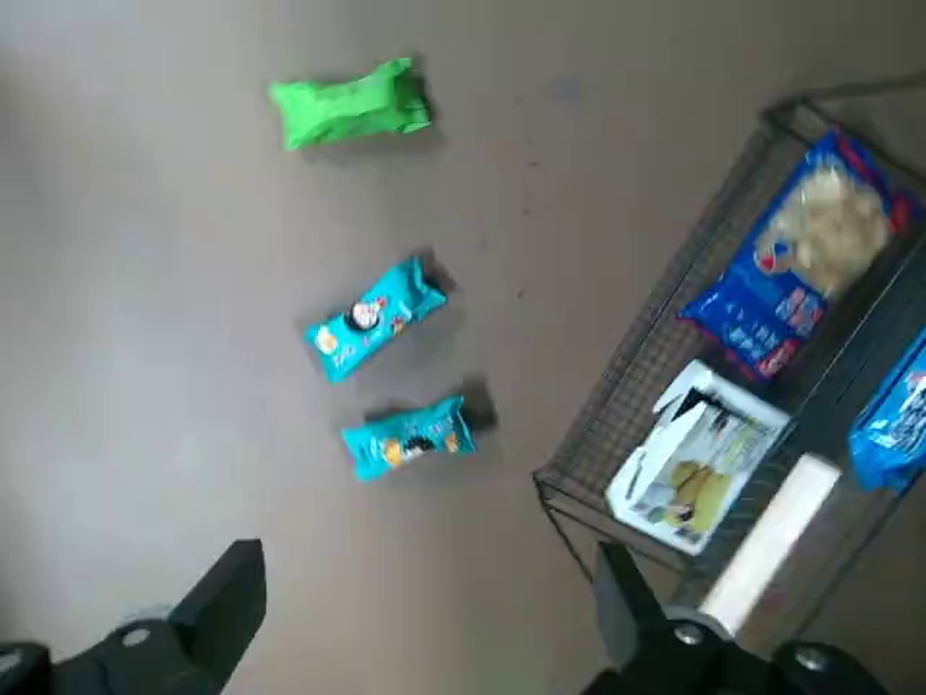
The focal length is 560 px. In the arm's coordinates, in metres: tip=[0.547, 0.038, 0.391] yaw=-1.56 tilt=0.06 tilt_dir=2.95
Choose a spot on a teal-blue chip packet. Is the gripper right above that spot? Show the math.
Teal-blue chip packet: at (384, 445)
Spot straight below the gripper: (462, 335)
Offset right in the picture ≈ -0.072 m
Offset up in the picture ≈ -0.094 m
Picture right, in the arm's axes = (cos(yaw), sin(yaw)) = (cos(-1.56), sin(-1.56)) = (0.011, -1.000)
Picture up, in the arm's axes = (-sin(yaw), cos(yaw)) = (1.000, 0.011)
Move = offset right · picture right + offset up · picture up = -0.072 · (0.011, -1.000) + (-0.094) · (1.000, 0.011) = (-0.095, 0.071) m
Goal = tip + move = (0.547, 0.038) + (-0.095, 0.071) = (0.452, 0.109) m
Distance to move = √((-0.095)² + 0.071²) = 0.119 m
Lined up (within 0.02 m)? 0.119 ≥ 0.02, so no
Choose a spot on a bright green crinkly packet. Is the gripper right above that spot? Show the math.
Bright green crinkly packet: at (384, 102)
Spot straight below the gripper: (462, 335)
Offset right in the picture ≈ -0.061 m
Offset up in the picture ≈ 0.201 m
Picture right, in the arm's axes = (cos(yaw), sin(yaw)) = (cos(-1.56), sin(-1.56)) = (0.011, -1.000)
Picture up, in the arm's axes = (-sin(yaw), cos(yaw)) = (1.000, 0.011)
Move = offset right · picture right + offset up · picture up = -0.061 · (0.011, -1.000) + 0.201 · (1.000, 0.011) = (0.200, 0.063) m
Goal = tip + move = (0.547, 0.038) + (0.200, 0.063) = (0.747, 0.101) m
Distance to move = √(0.200² + 0.063²) = 0.210 m
Lined up (within 0.02 m)? 0.210 ≥ 0.02, so no
